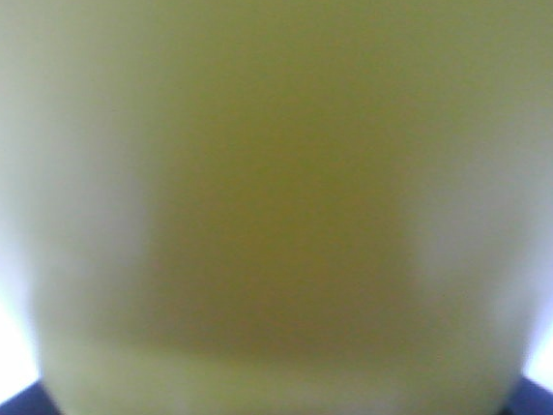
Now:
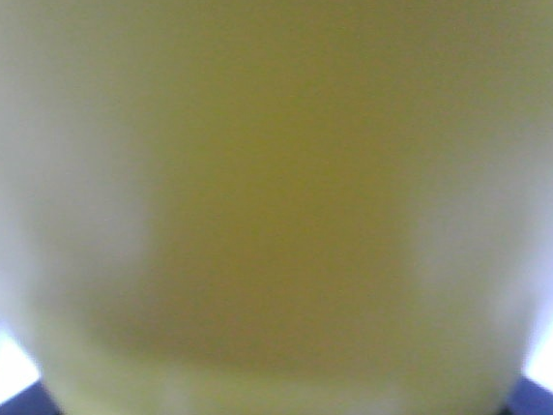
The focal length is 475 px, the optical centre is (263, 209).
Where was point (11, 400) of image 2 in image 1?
on the gripper
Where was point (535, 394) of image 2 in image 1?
on the gripper
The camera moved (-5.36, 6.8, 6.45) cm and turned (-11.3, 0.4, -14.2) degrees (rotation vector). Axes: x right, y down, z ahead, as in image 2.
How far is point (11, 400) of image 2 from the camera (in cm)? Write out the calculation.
Same point in image 1: it moves with the camera, so can't triangulate
Estimated depth: about 7.9 cm
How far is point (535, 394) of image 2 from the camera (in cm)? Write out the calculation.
Same point in image 1: it moves with the camera, so can't triangulate
Estimated depth: about 6.9 cm
